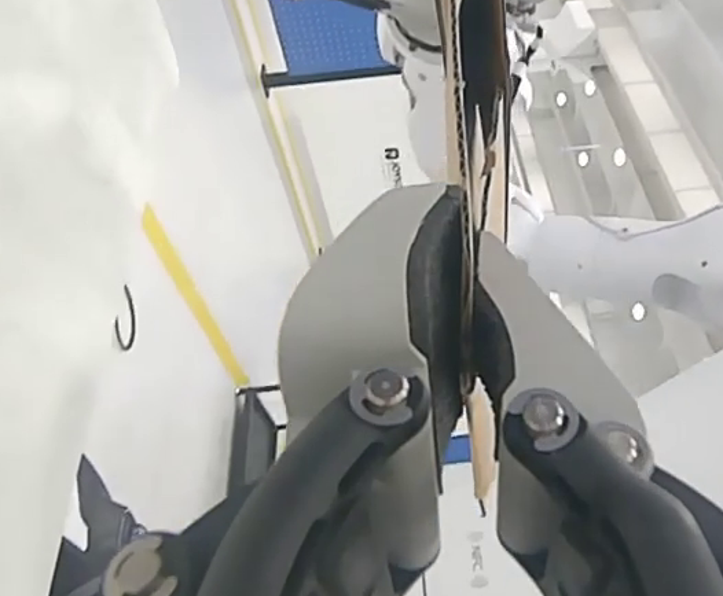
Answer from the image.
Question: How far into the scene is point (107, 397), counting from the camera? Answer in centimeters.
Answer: approx. 169.1 cm

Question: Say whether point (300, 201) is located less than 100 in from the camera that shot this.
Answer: no

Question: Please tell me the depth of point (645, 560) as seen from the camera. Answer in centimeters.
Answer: approx. 6.8 cm

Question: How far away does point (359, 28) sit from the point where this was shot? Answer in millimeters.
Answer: approx. 3195 mm

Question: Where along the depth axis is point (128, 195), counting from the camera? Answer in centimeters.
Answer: approx. 54.5 cm

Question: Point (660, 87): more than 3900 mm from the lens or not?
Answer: yes

